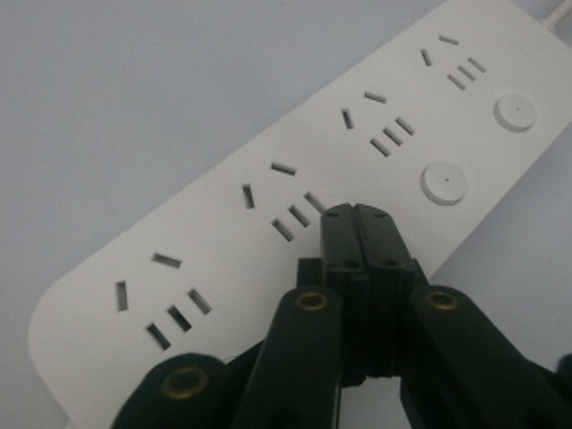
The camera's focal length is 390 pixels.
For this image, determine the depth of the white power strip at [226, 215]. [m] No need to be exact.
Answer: About 0.11 m.
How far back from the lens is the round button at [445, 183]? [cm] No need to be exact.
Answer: The depth is 12 cm.
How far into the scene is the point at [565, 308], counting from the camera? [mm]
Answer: 141 mm.
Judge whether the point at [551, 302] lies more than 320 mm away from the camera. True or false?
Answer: false
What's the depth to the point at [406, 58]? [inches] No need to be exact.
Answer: The depth is 5 in.
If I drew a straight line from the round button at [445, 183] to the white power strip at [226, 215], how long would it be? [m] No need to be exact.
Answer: Looks like 0.07 m.
